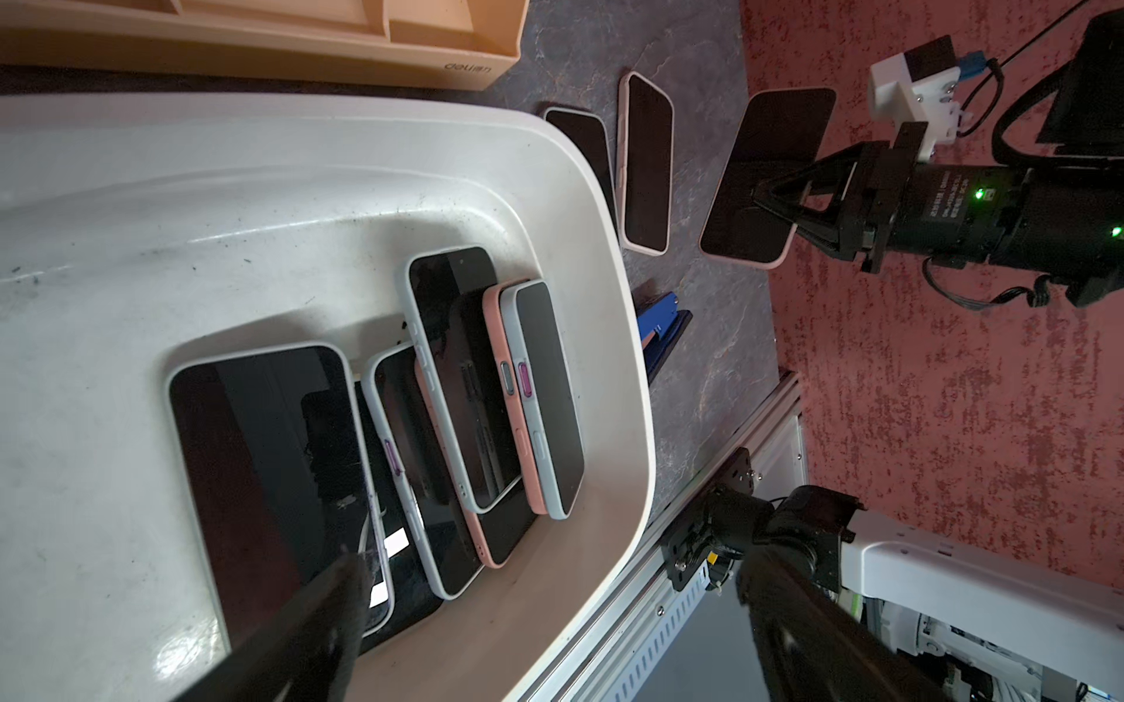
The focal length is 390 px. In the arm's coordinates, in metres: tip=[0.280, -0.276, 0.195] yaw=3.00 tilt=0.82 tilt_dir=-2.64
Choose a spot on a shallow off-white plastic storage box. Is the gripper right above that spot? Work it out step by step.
Shallow off-white plastic storage box: pixel (607, 255)
Where the gripper would land: (368, 441)
Offset right in the picture ≈ 0.136 m
Offset up in the picture ≈ 0.105 m
Picture right, in the arm's axes = (cos(yaw), sin(yaw)) = (cos(3.00), sin(3.00)) = (-0.990, 0.141)
Picture up, in the arm's axes = (-sin(yaw), cos(yaw)) = (-0.141, -0.990)
Move = offset right × picture right + offset up × picture up = 0.136 × (-0.990, 0.141) + 0.105 × (-0.141, -0.990) = (-0.149, -0.085) m
Goal = tip + move = (0.280, -0.276) + (-0.149, -0.085) = (0.131, -0.361) m
Distance to move = √((-0.149)² + (-0.085)²) = 0.172 m
Lined up (within 0.02 m)? 0.172 ≥ 0.02, so no
